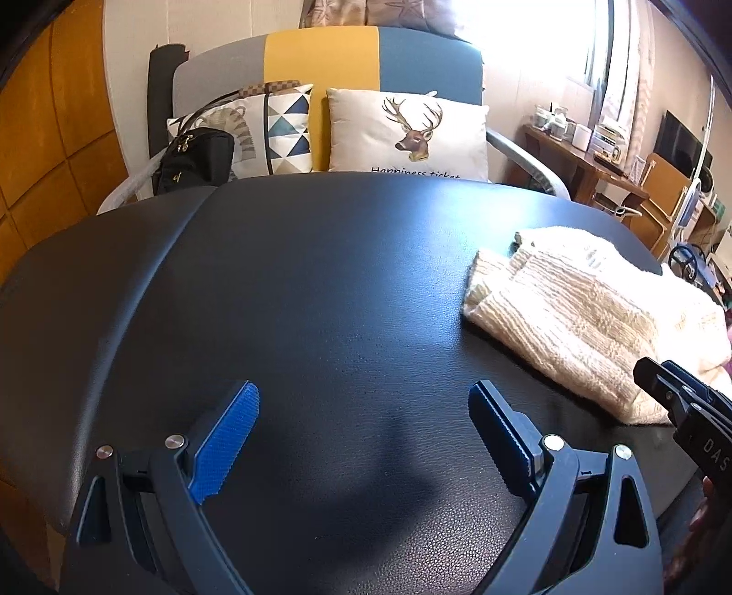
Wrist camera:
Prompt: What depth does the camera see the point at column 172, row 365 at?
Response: 19.0 cm.

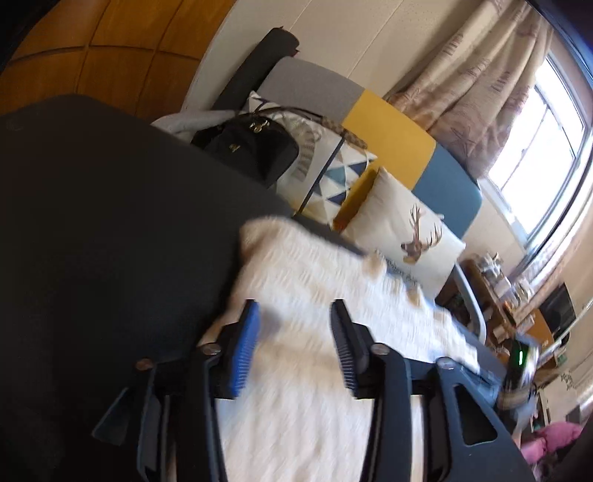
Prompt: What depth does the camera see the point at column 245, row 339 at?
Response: 8.9 cm.

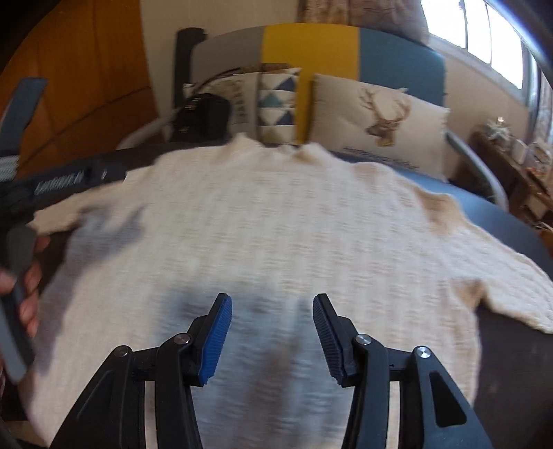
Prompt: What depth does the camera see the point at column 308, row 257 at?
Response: 17.4 cm.

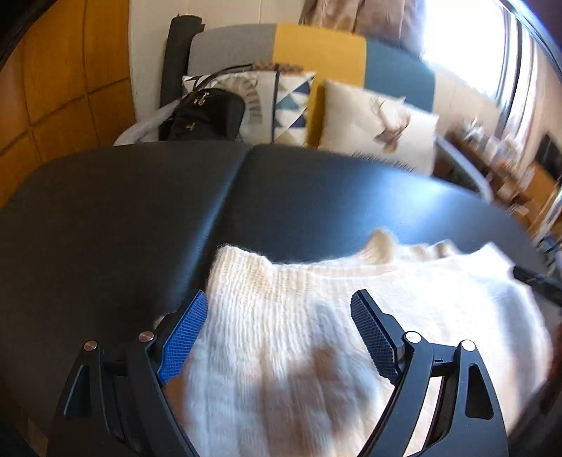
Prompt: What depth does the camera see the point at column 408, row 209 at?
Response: 28.1 cm.

